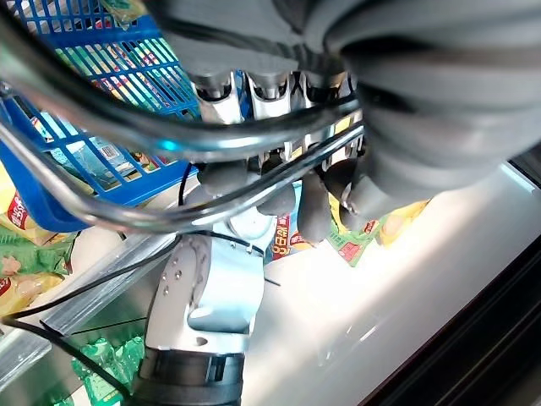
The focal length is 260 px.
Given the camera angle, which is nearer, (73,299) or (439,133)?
(439,133)

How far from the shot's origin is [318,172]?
0.439ft

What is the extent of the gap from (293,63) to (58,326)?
42.6cm

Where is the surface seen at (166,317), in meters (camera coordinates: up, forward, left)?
(-0.063, 0.167, 0.069)

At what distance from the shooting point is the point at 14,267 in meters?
0.50

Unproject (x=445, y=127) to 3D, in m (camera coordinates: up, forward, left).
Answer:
(0.019, 0.055, -0.035)

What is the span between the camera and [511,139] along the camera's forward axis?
0.177 ft

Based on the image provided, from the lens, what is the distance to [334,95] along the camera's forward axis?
0.384 feet

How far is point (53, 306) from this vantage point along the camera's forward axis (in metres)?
0.33

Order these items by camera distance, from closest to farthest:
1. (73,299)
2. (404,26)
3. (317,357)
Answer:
(404,26), (73,299), (317,357)

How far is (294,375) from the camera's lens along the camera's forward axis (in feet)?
1.66

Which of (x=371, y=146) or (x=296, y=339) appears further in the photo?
(x=296, y=339)

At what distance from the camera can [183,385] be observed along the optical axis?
0.15 m

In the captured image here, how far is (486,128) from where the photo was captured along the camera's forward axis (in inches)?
2.02

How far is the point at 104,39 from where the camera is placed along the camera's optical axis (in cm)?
38.7

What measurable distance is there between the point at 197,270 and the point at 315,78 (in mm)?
125

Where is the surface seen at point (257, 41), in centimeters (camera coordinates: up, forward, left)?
(4.1, 6.3, 0.4)

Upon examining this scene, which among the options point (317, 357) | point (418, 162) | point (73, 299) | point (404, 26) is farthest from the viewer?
point (317, 357)

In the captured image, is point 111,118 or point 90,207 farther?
point 90,207

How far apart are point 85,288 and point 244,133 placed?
0.36 meters

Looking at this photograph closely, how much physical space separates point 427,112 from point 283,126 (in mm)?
45

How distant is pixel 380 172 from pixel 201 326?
13.5 cm

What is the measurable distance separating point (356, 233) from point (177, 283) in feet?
1.29
